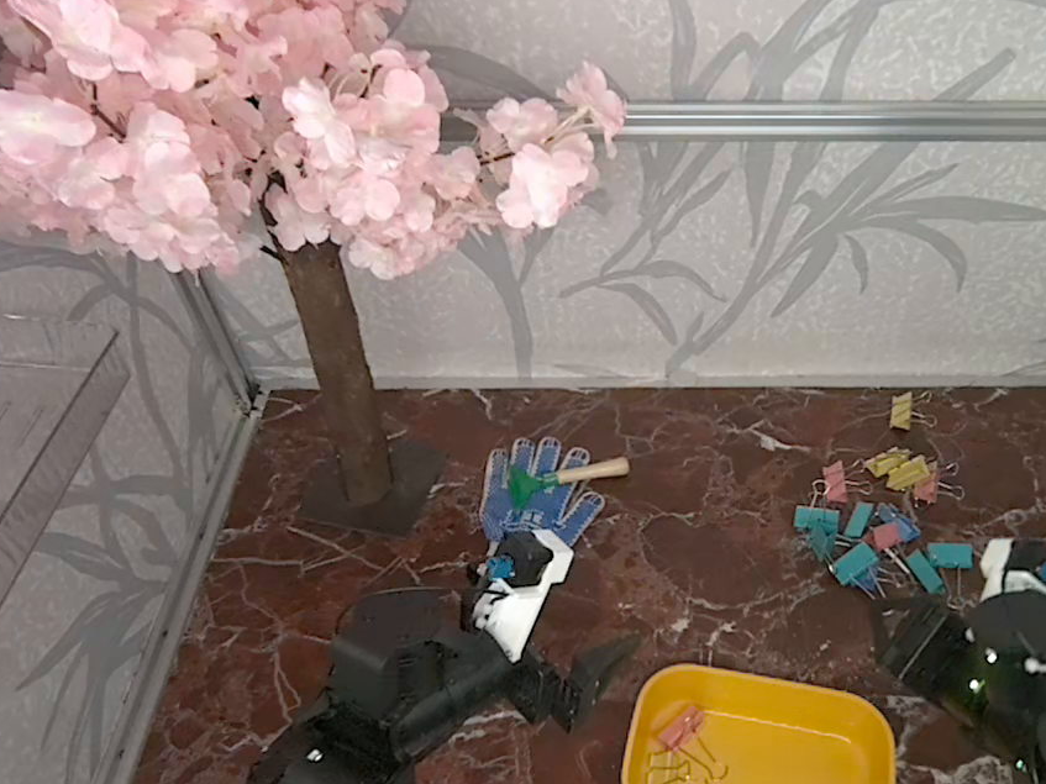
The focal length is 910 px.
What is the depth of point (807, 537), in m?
1.073
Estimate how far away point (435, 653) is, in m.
0.581
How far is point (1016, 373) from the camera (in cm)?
127.5
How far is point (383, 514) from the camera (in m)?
1.099
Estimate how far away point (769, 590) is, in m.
1.034
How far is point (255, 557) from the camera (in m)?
1.059
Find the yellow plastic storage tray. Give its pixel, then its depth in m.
(815, 767), 0.898 m
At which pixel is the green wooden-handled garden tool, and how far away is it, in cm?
(525, 484), 111.6 cm
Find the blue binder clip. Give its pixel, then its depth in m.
(887, 515), 1.057 m
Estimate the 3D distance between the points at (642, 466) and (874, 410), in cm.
32.4
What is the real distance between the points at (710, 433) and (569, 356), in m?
0.225
